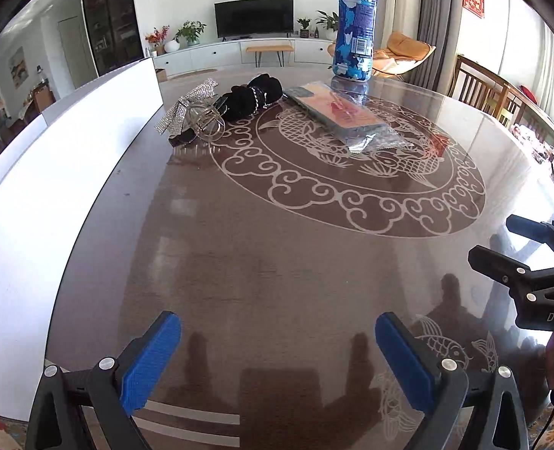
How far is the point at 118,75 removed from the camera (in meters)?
0.205

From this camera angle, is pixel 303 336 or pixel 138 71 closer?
pixel 303 336

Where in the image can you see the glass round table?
[282,272]

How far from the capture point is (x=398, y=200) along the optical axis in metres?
0.187

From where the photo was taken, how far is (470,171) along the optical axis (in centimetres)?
23.0

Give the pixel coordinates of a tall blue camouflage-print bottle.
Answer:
(354,29)

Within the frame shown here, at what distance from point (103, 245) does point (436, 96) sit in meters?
0.750

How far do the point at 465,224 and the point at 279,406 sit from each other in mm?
218

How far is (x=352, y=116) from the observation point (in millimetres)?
263

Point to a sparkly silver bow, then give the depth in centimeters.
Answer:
[189,105], 22.1 centimeters

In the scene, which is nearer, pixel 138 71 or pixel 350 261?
pixel 350 261

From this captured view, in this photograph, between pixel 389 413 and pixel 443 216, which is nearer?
pixel 389 413

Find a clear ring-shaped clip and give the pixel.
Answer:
(208,122)

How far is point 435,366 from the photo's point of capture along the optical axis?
57 mm

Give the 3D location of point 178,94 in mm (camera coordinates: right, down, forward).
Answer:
(-198, -272, 394)

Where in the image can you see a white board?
(73, 143)

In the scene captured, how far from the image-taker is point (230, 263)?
0.149m

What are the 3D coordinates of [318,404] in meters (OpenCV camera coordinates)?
(0.022, 0.092, 0.094)

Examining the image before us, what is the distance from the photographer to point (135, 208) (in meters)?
0.186

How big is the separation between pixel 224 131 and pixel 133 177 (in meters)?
0.119

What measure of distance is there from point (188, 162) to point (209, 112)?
0.202 ft

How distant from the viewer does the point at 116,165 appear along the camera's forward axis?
0.782ft
